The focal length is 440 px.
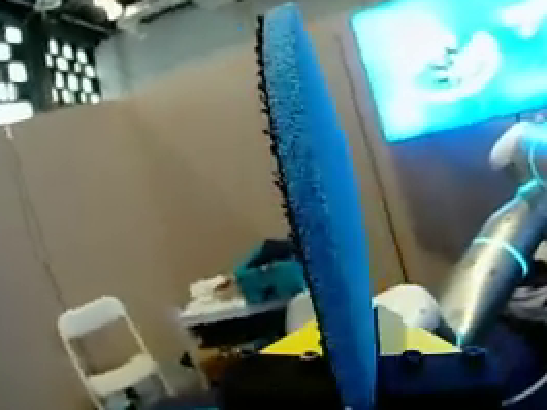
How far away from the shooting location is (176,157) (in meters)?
2.720

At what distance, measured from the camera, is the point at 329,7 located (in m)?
6.683

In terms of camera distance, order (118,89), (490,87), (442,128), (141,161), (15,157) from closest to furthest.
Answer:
(490,87) → (442,128) → (15,157) → (141,161) → (118,89)

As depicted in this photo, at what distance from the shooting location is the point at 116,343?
2.516 metres

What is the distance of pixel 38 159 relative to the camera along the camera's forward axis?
2333mm

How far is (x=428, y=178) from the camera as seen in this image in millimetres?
2159

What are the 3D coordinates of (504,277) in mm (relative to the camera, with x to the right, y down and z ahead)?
(312, 109, 539)

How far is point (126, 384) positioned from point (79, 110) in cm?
165.1

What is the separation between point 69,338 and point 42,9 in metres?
6.597

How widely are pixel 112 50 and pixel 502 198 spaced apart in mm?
7761

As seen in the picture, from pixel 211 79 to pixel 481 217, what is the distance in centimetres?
171.8

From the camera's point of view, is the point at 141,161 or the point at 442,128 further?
the point at 141,161

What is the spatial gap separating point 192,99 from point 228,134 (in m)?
0.319

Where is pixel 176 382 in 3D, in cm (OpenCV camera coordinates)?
(-72.5, 125.4, 287.2)

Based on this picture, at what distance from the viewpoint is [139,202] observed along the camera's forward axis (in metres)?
2.843

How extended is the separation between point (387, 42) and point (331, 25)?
0.438 m

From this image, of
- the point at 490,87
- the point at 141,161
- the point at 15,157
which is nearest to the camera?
the point at 490,87

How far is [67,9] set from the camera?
6753mm

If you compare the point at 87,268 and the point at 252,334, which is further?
the point at 87,268

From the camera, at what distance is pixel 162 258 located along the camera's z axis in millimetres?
2911

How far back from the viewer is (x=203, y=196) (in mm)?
2712

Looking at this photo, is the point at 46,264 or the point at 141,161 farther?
the point at 141,161

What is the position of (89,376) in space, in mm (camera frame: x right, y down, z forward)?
(-1138, 1042, 2332)
